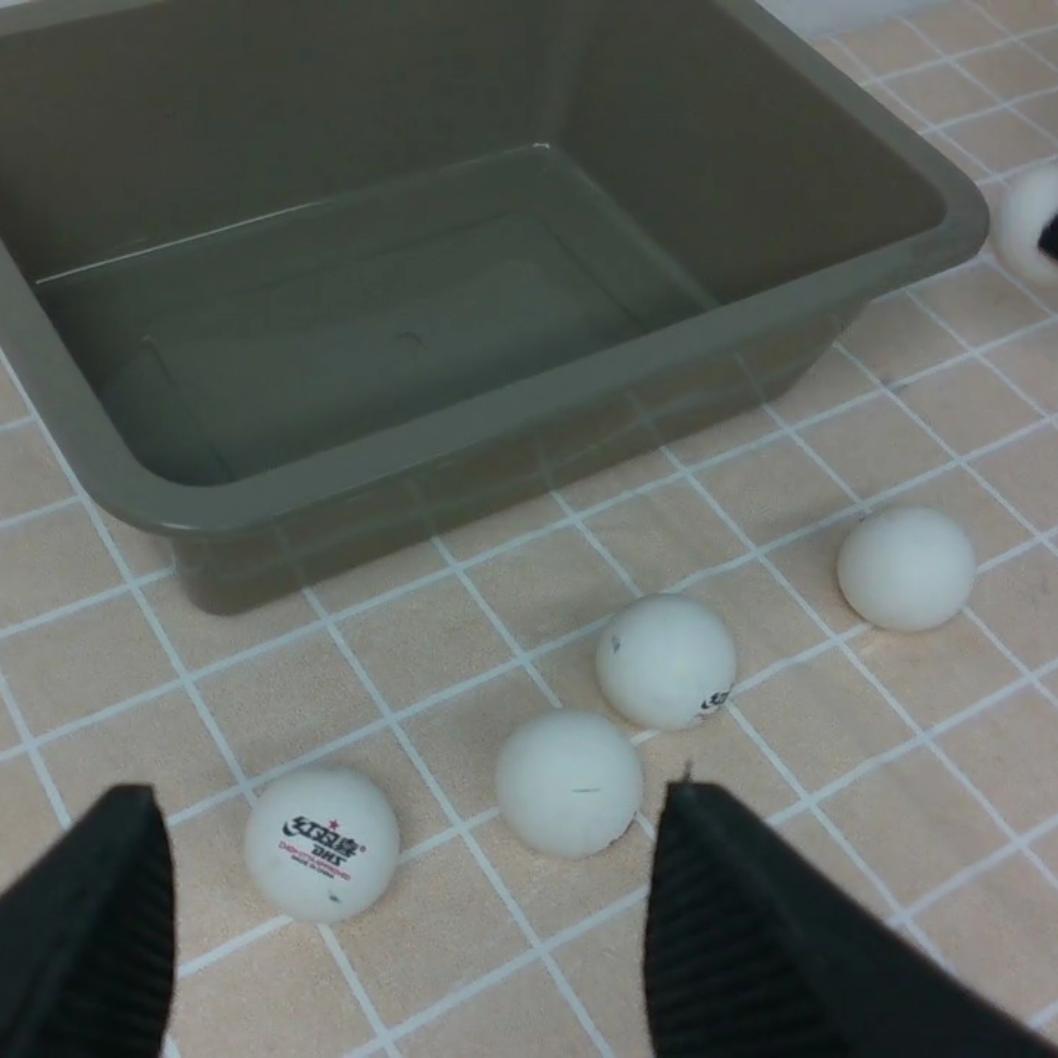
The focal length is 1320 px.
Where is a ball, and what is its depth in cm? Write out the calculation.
Pixel: (319, 828)
Endpoints: (321, 767), (321, 922)
Apparent span = 922 − 767 = 155 px
Actual span ≈ 3.7 cm
Distance from the camera = focal length × actual span / apparent span = 1320 × 3.7 / 155 = 31.5 cm
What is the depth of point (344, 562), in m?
0.403
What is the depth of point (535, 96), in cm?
55.2
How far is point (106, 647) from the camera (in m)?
0.389
